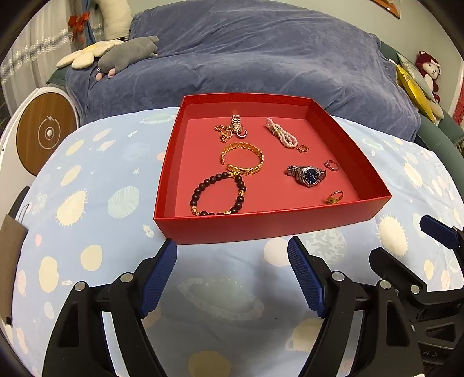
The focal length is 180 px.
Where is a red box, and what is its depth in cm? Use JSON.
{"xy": [261, 225], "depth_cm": 14.3}
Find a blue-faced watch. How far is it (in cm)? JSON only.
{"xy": [307, 175], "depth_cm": 20.4}
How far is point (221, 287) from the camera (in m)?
0.139
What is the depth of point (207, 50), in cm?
81.4
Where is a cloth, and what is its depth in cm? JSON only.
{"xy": [96, 220], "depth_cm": 17.1}
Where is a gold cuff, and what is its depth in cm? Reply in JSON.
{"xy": [244, 158], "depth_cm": 23.8}
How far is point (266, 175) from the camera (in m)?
0.219
